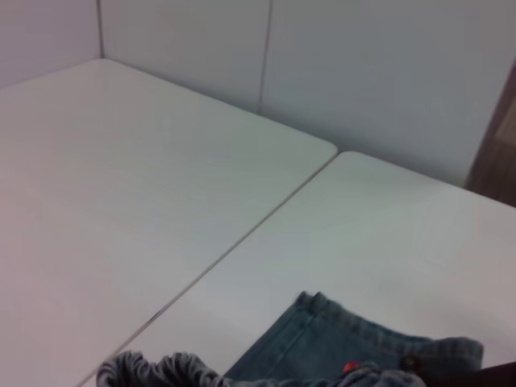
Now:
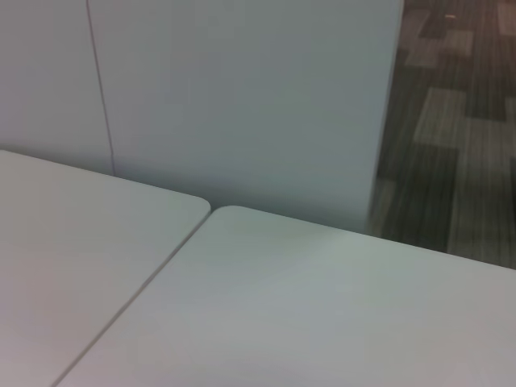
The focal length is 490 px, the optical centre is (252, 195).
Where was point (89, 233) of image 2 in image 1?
[249, 153]
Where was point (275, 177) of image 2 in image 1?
[396, 134]
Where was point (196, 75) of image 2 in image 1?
[351, 42]
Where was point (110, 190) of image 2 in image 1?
[260, 125]
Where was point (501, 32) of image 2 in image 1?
out of view
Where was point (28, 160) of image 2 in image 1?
[195, 93]
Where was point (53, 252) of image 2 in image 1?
[226, 161]
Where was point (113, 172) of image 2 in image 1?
[259, 113]
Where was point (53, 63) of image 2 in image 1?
[234, 18]
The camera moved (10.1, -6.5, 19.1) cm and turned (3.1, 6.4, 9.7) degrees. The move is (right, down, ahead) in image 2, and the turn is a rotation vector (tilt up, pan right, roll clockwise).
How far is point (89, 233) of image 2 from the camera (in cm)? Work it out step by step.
In image 1: (249, 153)
Lens distortion: small
Without the rotation = (249, 153) rotated by (-3.1, -6.4, -9.7) degrees = (189, 185)
Disparity in x = 189 - 89 = 100 px
Pixels from centre = 189 - 252 = -63 px
Depth = (focal length × move right - pixels from centre × move ahead) / disparity = (490 × 10.1 - (-63) × 19.1) / 100 = (4949 - (-1203.3)) / 100 = 6152.3 / 100 = 61.5 cm
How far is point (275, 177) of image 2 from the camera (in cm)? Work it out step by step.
In image 1: (396, 134)
Lens distortion: small
Without the rotation = (396, 134) rotated by (-3.1, -6.4, -9.7) degrees = (328, 144)
Disparity in x = 328 - 275 = 53 px
Pixels from centre = 328 - 252 = 76 px
Depth = (focal length × move right - pixels from centre × move ahead) / disparity = (490 × 10.1 - 76 × 19.1) / 53 = (4949 - 1451.6) / 53 = 3497.4 / 53 = 66.0 cm
